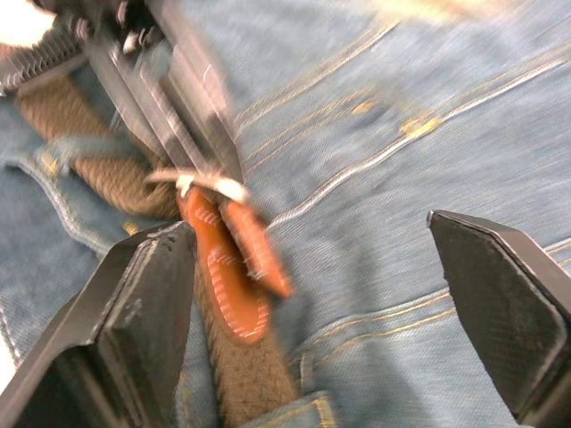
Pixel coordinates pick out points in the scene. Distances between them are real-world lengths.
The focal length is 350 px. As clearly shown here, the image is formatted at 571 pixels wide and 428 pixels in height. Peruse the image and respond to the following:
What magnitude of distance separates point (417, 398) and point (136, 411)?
0.095 meters

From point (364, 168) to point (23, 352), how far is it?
163mm

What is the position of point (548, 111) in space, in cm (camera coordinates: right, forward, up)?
(14.9, 19.5, 5.6)

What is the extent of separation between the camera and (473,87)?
209 millimetres

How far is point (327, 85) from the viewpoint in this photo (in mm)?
214

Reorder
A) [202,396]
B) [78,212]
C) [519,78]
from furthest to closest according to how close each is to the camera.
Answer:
[519,78]
[78,212]
[202,396]

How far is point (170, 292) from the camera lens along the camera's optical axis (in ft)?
0.249

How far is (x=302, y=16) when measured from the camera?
25.7 centimetres

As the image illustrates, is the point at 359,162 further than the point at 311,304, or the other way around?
the point at 359,162

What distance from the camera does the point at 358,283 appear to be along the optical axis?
141mm

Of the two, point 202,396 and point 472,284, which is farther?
point 202,396

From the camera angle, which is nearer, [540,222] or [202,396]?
[202,396]

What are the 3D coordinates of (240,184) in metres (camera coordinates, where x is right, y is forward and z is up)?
(-0.017, 0.133, 0.010)

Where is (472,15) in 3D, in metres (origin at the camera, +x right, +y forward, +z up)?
(0.139, 0.255, 0.144)

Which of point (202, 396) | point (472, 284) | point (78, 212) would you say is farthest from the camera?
point (78, 212)

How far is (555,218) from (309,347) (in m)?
0.132

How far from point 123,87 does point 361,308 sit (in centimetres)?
12.4

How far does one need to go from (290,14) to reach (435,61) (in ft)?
0.365

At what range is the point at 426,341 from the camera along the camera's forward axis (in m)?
0.127

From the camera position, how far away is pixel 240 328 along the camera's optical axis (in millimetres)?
117

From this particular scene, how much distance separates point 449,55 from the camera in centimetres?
22.8

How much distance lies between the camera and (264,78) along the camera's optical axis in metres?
0.219

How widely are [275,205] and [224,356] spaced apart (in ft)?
0.227
